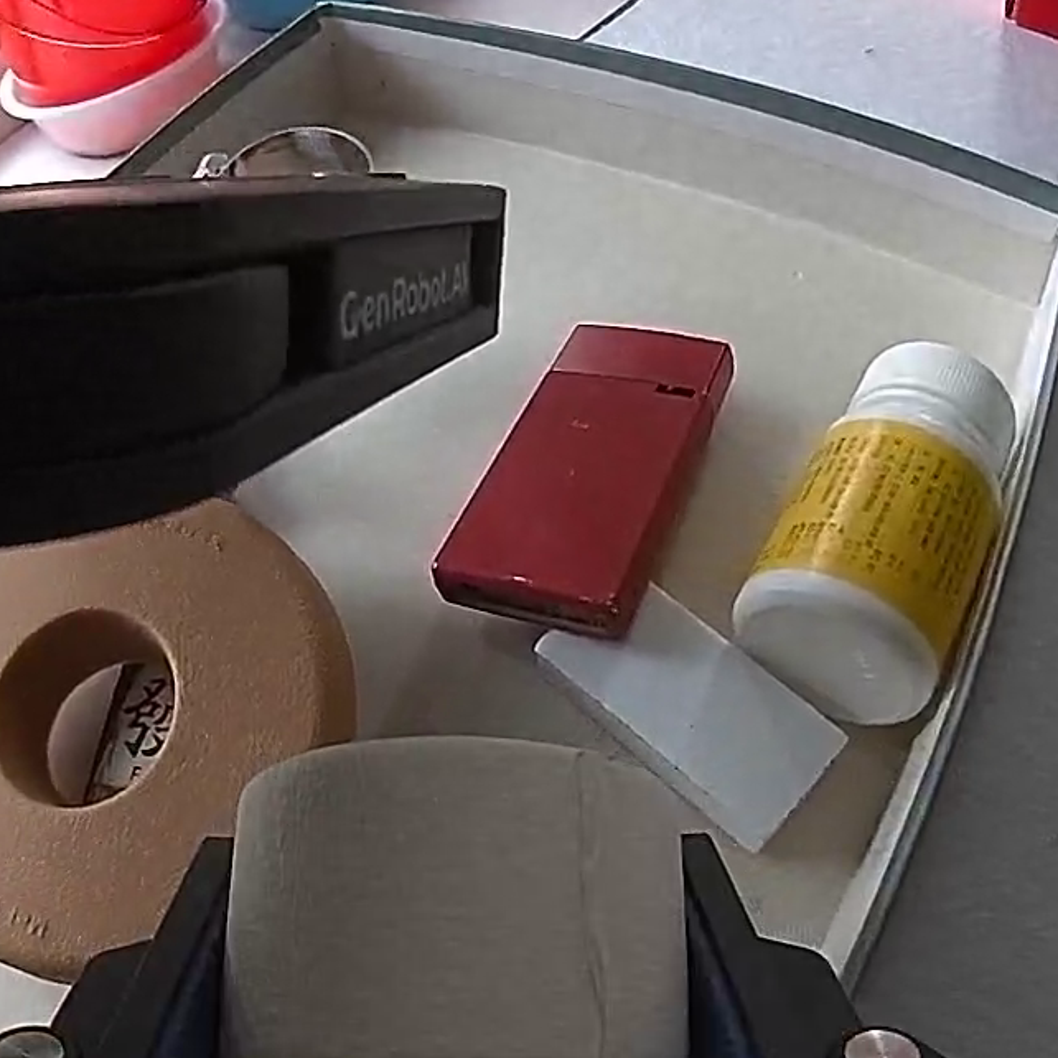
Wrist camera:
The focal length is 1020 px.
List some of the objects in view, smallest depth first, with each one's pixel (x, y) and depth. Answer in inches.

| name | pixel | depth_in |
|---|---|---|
| small white bottle | [857, 597] | 5.4 |
| white bottle yellow label | [892, 511] | 5.6 |
| white rectangular block | [692, 707] | 6.2 |
| dark red box | [567, 526] | 6.6 |

